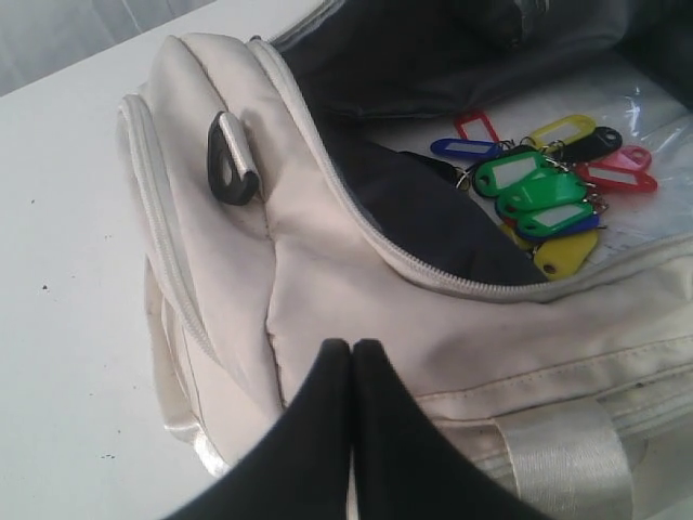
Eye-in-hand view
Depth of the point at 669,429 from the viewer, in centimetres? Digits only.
17.4

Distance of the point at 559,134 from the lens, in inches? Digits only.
13.2

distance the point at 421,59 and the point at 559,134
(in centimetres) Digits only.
10.5

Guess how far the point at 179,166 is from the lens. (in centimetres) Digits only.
23.8

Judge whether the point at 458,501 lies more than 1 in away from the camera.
yep

